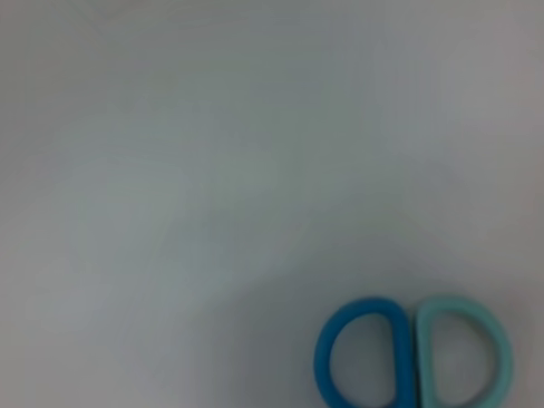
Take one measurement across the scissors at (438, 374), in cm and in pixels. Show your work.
Physical span ≈ 5.3 cm
Endpoints: (314, 374), (511, 374)
Apparent span = 511 − 314 = 197 px
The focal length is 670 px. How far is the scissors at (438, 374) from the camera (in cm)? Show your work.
Depth = focal length × physical span ÷ apparent span = 670 × 5.3 ÷ 197 = 18.0 cm
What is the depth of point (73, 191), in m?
0.19
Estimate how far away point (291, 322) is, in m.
0.19
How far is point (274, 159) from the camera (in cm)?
19.2
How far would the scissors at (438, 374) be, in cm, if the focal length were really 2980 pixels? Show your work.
Depth = focal length × physical span ÷ apparent span = 2980 × 5.3 ÷ 197 = 80.2 cm
